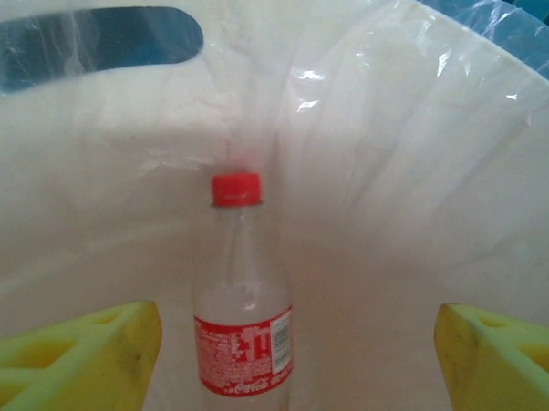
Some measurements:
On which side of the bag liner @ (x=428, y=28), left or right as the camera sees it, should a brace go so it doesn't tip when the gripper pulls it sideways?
Left
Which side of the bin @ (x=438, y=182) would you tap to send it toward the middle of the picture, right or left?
Right
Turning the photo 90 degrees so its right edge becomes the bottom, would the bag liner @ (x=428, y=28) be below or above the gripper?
Below
